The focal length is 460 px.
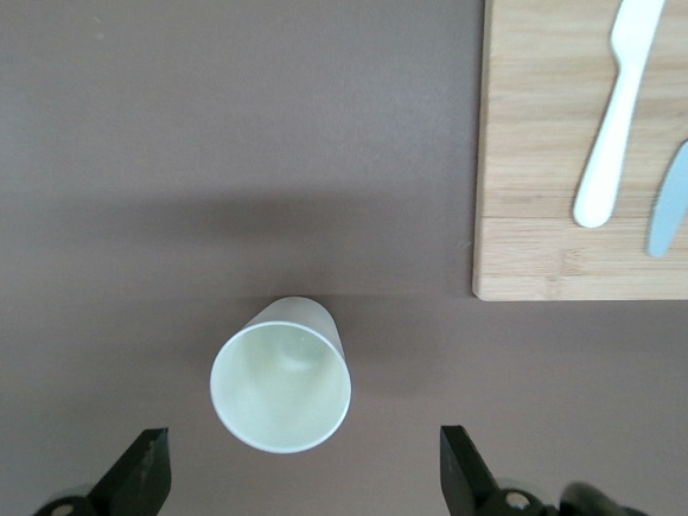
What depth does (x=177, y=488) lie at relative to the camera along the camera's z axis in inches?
13.72

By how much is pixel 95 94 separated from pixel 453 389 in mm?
312

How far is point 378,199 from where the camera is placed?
302mm

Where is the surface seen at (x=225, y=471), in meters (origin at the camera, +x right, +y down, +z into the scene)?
(-0.090, 0.164, 0.345)

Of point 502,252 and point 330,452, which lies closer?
point 502,252

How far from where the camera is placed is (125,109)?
0.952ft

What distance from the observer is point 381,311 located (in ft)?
1.044

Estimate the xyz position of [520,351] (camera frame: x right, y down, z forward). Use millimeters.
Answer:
(124, 66, 324)

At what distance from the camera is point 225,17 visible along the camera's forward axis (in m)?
0.279

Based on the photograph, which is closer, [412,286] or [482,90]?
[482,90]

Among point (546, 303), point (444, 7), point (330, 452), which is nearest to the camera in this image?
point (444, 7)

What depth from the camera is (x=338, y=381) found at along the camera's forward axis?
0.890ft

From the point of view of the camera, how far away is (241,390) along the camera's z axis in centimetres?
27.3

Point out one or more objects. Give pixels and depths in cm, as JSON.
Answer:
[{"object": "cup", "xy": [281, 387], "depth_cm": 29.8}]

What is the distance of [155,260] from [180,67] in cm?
12.6

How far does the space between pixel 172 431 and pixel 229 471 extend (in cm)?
5.3

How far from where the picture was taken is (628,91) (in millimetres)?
277

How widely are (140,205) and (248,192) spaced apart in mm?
73
